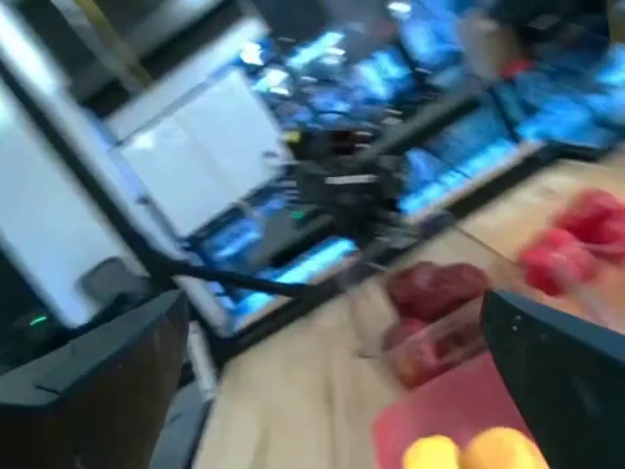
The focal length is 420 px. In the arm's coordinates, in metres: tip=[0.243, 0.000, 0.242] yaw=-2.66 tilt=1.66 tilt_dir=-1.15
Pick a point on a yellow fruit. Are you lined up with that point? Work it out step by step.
Yellow fruit: at (435, 447)
Where the gripper would land if lowered straight down: below the picture
Gap right in the picture ≈ -0.028 m
Gap up in the picture ≈ 0.174 m
Picture right, in the arm's axes = (cos(yaw), sin(yaw)) = (cos(-2.66), sin(-2.66)) = (-0.886, -0.463)
Picture up, in the arm's axes = (-sin(yaw), cos(yaw)) = (0.463, -0.886)
Move = gap right × picture right + gap up × picture up = -0.028 × (-0.886, -0.463) + 0.174 × (0.463, -0.886) = (0.105, -0.141) m
Goal = tip + move = (0.243, 0.000) + (0.105, -0.141) = (0.348, -0.141) m
Distance to move = √(0.105² + (-0.141)²) = 0.176 m
Lined up (within 0.02 m)? 0.176 ≥ 0.02, so no
